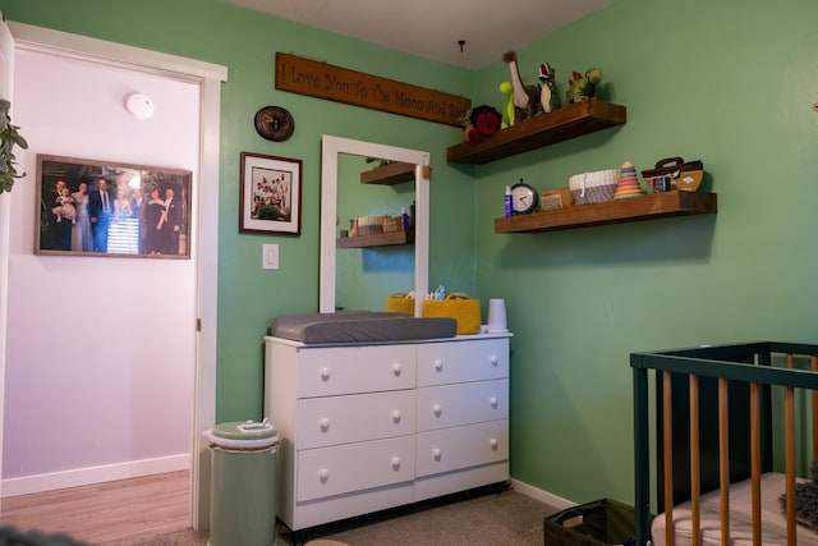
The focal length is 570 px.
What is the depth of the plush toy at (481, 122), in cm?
301.8
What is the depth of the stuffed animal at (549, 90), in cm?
264.8
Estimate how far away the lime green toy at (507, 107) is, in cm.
287.9
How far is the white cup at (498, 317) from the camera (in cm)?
295.5
